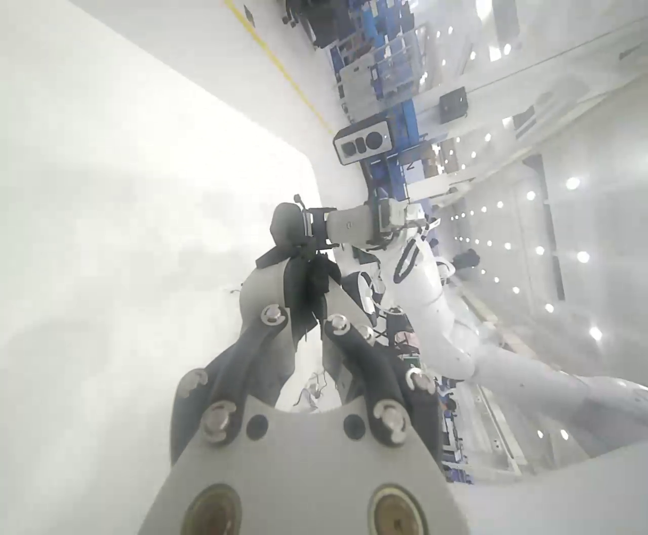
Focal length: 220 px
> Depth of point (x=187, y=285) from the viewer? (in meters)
Somewhere near 0.292 meters.
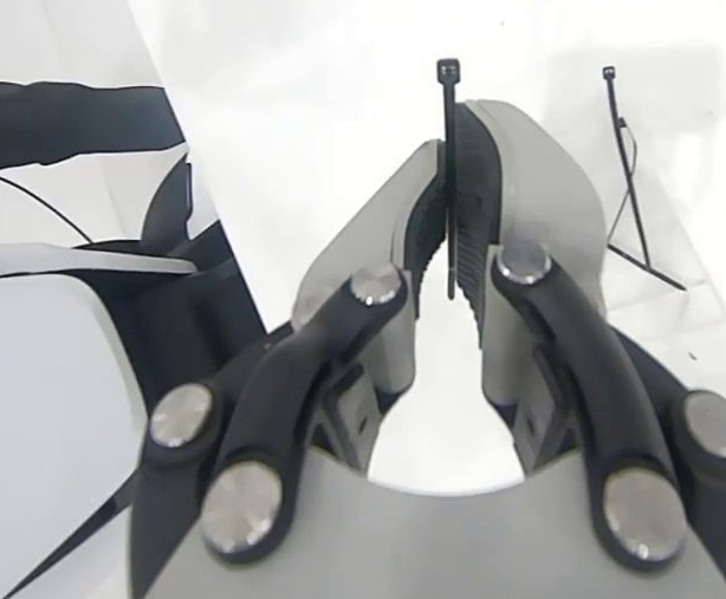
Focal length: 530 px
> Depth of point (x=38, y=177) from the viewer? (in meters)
Somewhere near 1.717 meters.
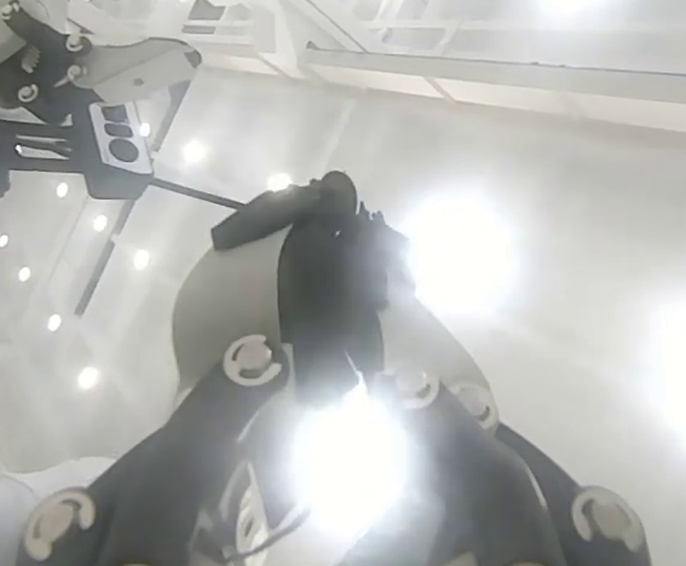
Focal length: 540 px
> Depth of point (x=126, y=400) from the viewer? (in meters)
Somewhere near 4.691 meters.
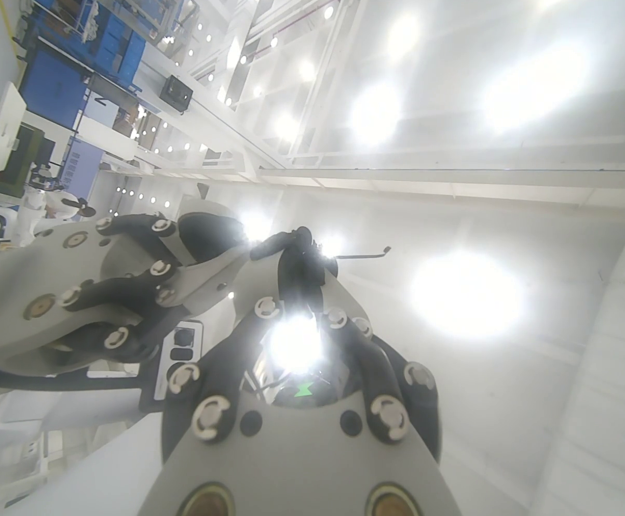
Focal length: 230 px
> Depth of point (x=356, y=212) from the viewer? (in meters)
Somewhere near 3.175 meters.
